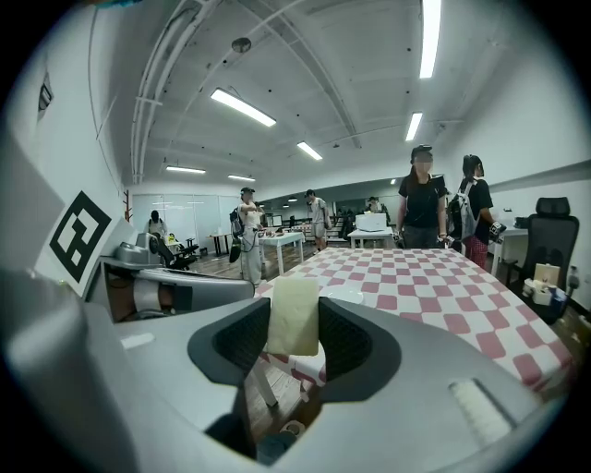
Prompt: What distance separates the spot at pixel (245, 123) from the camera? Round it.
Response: 9 ft

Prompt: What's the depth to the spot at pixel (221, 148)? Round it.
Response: 12 ft

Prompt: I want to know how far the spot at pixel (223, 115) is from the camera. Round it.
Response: 8 ft

